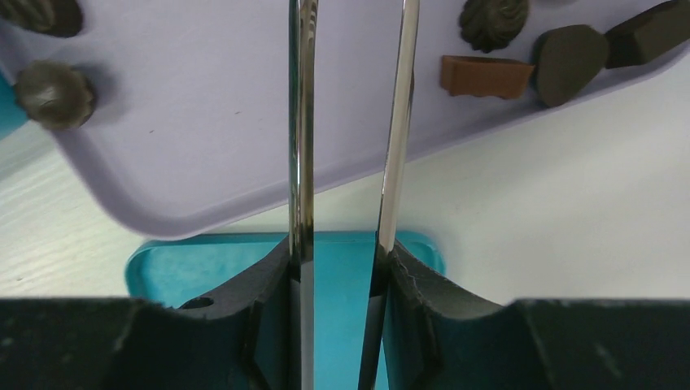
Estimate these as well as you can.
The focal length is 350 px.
To grasp the purple tray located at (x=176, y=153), the jaws have to slide left.
Along the tool axis, the purple tray sits beyond the tool tip by 4.9 centimetres.
